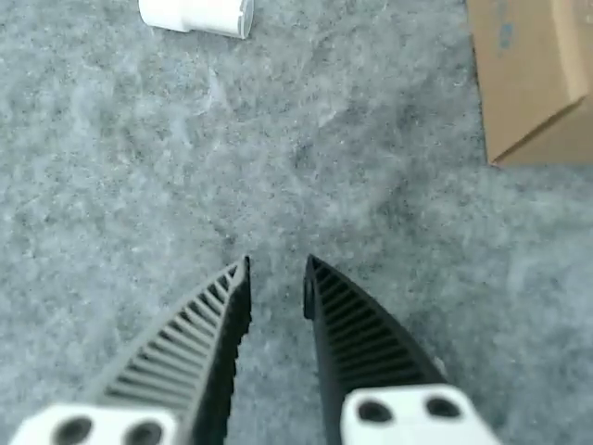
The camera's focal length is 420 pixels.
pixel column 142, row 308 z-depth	0.146 m
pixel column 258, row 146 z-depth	0.156 m
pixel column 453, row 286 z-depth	0.141 m
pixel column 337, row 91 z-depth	0.159 m
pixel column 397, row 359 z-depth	0.094 m
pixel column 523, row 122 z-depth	0.125 m
